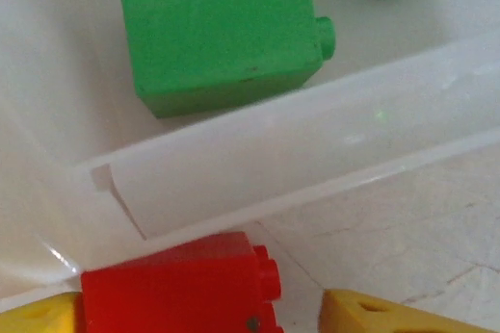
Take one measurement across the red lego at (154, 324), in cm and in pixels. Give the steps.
Physical span ≈ 3.9 cm
Edge pixels: (88, 332), (273, 312)
Apparent span = √((273 − 88)² + (332 − 312)²) = 186 px
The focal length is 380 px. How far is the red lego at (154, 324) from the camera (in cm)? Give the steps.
Distance = focal length × physical span / apparent span = 380 × 3.9 / 186 = 8.0 cm
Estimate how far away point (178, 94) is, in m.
0.080
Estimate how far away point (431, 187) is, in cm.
10.8
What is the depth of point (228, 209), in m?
0.072
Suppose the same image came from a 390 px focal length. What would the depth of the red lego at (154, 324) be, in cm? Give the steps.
Distance = focal length × physical span / apparent span = 390 × 3.9 / 186 = 8.2 cm
